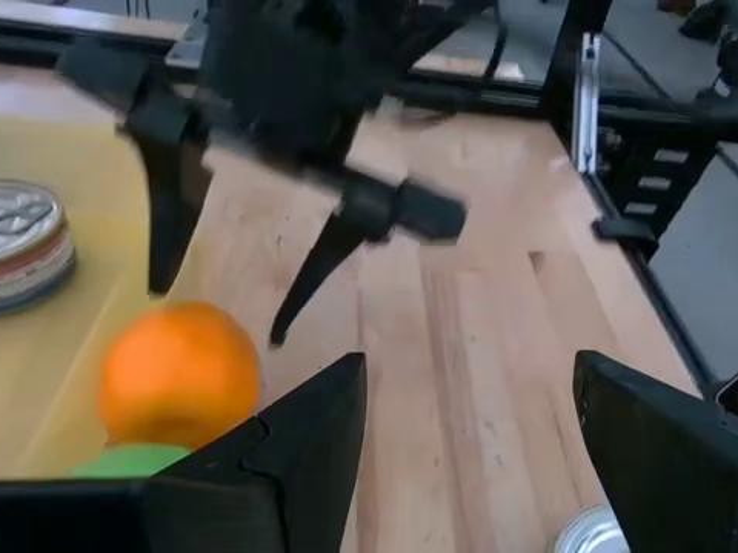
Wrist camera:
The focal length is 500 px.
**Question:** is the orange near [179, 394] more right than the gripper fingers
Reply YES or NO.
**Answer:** NO

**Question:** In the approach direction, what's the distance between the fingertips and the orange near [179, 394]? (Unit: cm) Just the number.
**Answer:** 8.6

